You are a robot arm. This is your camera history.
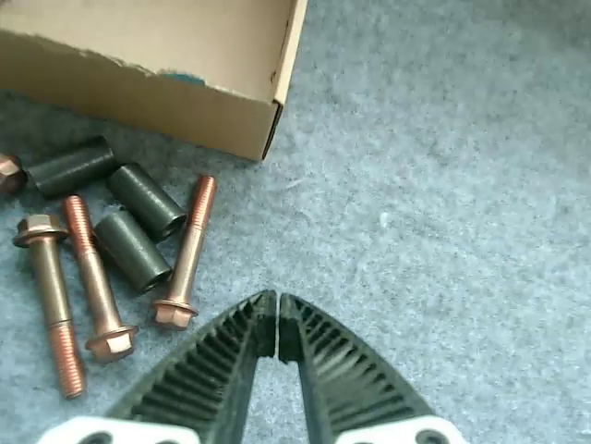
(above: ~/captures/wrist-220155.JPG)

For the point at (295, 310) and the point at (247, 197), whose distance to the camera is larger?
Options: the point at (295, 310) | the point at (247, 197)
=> the point at (247, 197)
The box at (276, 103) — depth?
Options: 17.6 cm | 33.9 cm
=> 17.6 cm
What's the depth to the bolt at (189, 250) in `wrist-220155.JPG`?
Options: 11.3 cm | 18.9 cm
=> 18.9 cm
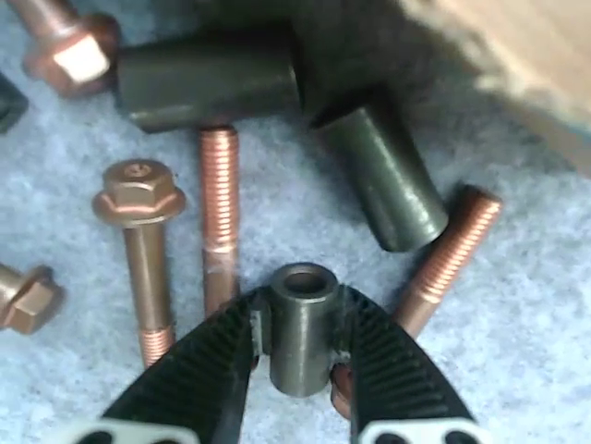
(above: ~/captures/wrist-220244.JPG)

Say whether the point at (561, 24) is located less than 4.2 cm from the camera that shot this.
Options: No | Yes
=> No
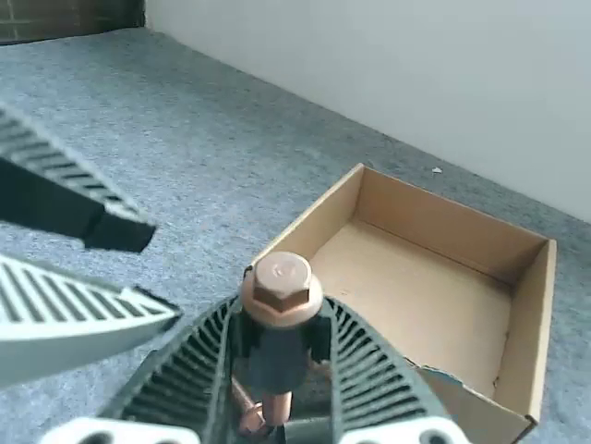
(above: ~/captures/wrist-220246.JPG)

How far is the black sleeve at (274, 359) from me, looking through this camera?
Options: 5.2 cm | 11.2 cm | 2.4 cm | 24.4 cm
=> 11.2 cm
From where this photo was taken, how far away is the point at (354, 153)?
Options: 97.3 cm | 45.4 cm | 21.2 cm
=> 45.4 cm
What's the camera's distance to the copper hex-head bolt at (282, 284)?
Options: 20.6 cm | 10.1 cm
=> 10.1 cm
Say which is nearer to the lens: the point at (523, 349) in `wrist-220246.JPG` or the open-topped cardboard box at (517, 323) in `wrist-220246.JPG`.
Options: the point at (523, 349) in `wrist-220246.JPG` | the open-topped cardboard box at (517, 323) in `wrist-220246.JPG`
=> the point at (523, 349) in `wrist-220246.JPG`
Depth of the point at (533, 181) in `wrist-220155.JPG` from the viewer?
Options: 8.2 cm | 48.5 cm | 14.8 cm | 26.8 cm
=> 26.8 cm
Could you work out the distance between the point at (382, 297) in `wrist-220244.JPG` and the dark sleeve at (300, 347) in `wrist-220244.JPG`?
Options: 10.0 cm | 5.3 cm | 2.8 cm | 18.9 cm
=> 2.8 cm
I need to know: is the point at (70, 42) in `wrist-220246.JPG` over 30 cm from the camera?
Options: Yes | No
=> Yes
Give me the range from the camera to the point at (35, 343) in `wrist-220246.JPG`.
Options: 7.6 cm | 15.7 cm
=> 7.6 cm
